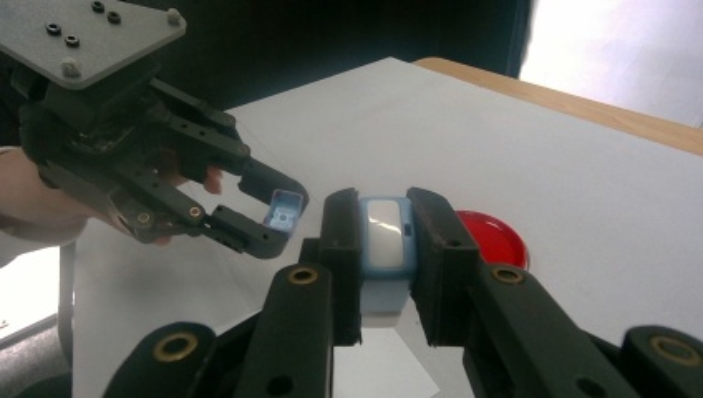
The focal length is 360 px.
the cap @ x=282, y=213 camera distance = 19.3 cm
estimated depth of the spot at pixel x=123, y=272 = 28.2 cm
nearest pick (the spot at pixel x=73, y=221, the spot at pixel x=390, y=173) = the spot at pixel x=73, y=221
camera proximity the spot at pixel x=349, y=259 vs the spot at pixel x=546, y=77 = the spot at pixel x=349, y=259
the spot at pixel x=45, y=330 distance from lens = 104.7 cm
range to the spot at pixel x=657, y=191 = 28.9 cm
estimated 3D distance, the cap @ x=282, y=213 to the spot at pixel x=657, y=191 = 30.0 cm
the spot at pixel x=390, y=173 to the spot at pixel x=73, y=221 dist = 24.9 cm
